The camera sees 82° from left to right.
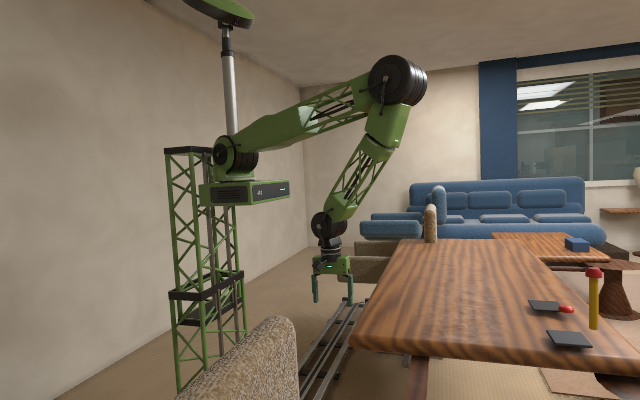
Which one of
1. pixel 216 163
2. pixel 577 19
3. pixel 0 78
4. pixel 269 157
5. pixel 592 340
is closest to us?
pixel 592 340

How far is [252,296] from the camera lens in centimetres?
399.9

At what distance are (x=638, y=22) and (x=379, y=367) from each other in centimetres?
475.4

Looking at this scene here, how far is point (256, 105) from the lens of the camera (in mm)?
4886

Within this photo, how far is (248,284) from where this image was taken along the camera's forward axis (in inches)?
175.37

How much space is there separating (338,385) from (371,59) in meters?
4.132

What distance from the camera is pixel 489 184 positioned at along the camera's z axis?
5.355 meters

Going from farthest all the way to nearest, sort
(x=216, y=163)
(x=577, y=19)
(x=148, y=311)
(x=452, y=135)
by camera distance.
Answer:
(x=452, y=135) → (x=577, y=19) → (x=148, y=311) → (x=216, y=163)

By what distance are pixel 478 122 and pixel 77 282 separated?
5359mm

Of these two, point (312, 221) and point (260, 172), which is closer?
point (312, 221)

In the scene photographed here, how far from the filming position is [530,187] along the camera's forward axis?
5.187m

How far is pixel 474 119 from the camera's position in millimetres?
5598

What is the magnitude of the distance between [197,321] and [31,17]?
2152mm

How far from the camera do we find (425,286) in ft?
5.294

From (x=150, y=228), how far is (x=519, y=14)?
407.5cm

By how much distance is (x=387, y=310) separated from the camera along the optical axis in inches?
53.61

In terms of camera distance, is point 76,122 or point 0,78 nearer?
point 0,78

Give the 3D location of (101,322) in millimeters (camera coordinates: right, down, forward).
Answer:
(-1526, 856, 2588)

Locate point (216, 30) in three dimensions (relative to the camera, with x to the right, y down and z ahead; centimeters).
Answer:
(-104.7, -171.4, 374.7)

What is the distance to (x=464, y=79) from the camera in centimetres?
559.4

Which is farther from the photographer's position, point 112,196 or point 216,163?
point 112,196

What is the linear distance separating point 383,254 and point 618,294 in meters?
1.927

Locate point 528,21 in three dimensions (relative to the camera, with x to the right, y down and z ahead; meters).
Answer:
(2.222, -1.903, 3.949)
